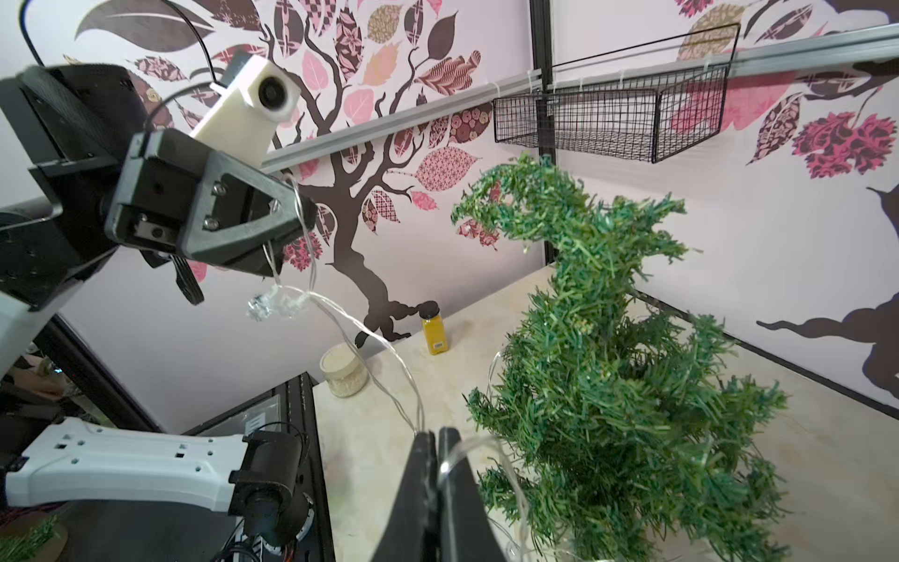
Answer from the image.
Input: If the picture were mirrored vertically, on which side of the spice bottle at <429, 311> would the tree at <622, 422> show up, right or left?
a. right
b. left
Output: a
Input: Poking the spice bottle at <429, 311> so it drifts toward the tree at <622, 422>: right or left side, as the camera sees it?
a. left
b. right
Output: a
